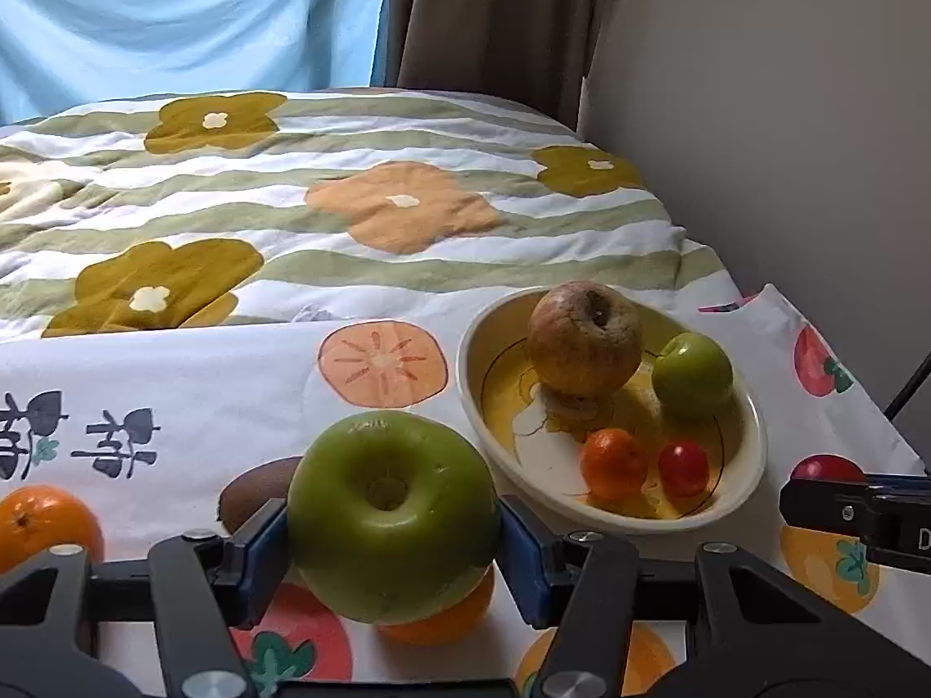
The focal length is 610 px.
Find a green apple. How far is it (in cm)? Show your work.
Pixel: (393, 520)
Opposite edges: (393, 411), (393, 623)
Size in the image = 623 − 411 = 212 px
Actual size ≈ 4.7 cm
Distance from the camera = focal length × actual size / size in the image = 610 × 4.7 / 212 = 13.5 cm
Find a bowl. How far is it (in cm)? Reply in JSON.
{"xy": [529, 435], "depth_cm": 35.3}
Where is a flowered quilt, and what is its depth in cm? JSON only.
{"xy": [220, 210], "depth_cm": 86.7}
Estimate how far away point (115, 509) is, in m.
0.296
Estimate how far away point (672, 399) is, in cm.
35.5
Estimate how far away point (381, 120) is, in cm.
112.8
